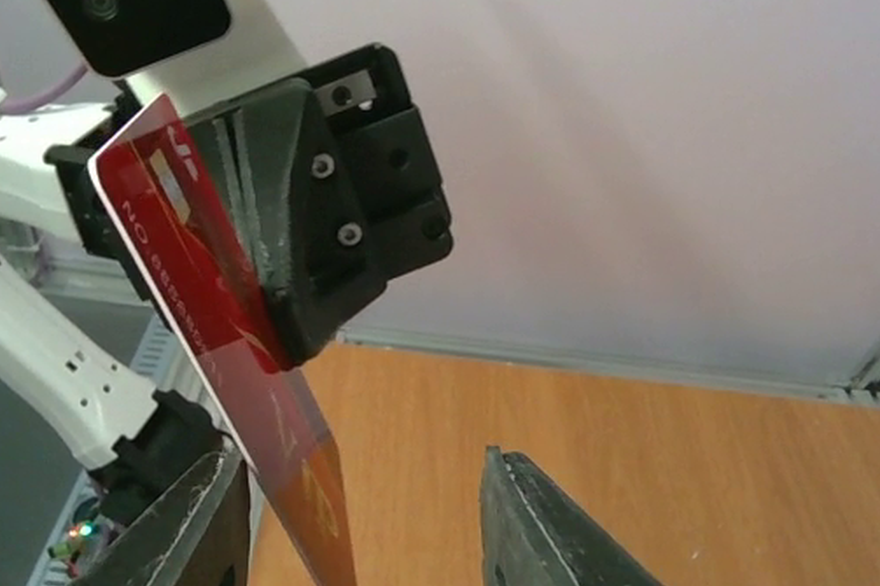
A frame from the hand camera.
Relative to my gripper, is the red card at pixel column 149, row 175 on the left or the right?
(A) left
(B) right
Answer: A
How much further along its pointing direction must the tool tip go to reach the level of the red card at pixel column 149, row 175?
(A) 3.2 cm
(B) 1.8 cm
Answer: B
